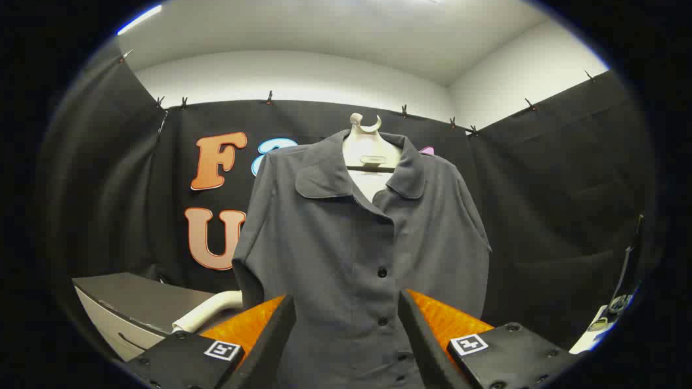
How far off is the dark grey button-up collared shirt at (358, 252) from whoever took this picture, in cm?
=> About 31.7 cm.
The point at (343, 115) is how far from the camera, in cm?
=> About 118.9 cm.
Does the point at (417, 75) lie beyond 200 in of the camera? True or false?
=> False.
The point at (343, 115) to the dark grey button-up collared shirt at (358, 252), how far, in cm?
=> About 108.2 cm.
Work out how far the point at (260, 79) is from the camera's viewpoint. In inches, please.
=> About 71.1 in.
